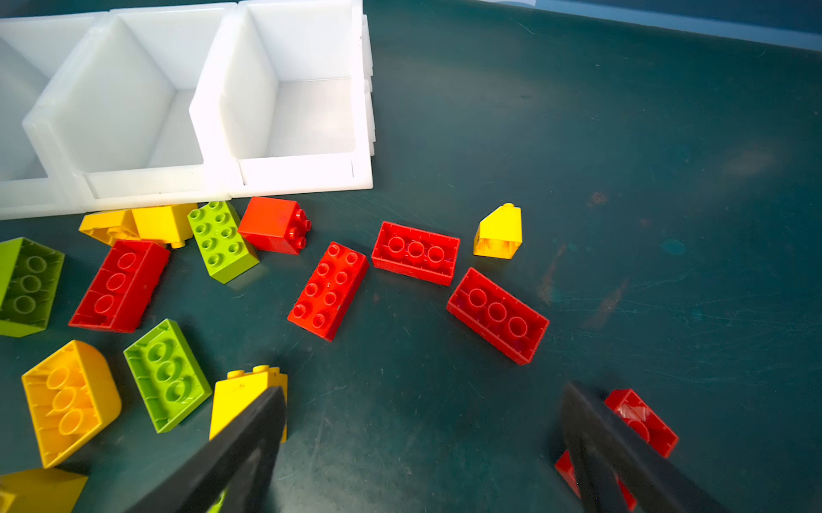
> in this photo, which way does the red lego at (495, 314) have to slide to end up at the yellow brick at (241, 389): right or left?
left
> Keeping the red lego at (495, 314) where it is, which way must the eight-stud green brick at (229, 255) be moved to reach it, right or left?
right
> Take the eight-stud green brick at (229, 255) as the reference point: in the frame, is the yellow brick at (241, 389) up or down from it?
down
